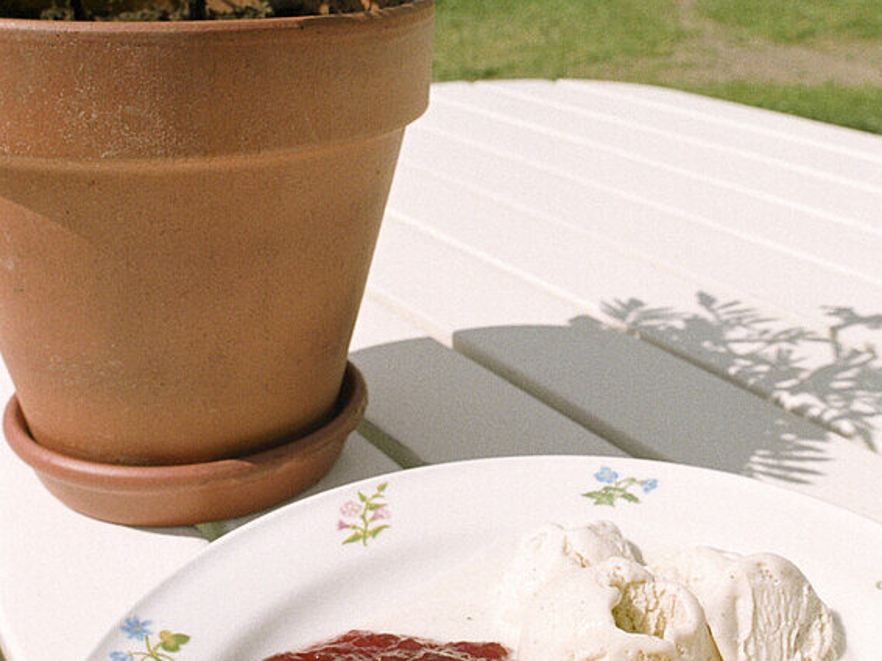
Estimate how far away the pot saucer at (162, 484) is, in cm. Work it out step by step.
Opposite edges: (6, 441), (367, 404)
Actual span ≈ 11.7 cm
Apparent span = √((367 - 6)² + (441 - 404)²) = 363 px
Focal length ≈ 1520 px
Distance = focal length × actual span / apparent span = 1520 × 11.7 / 363 = 49.0 cm
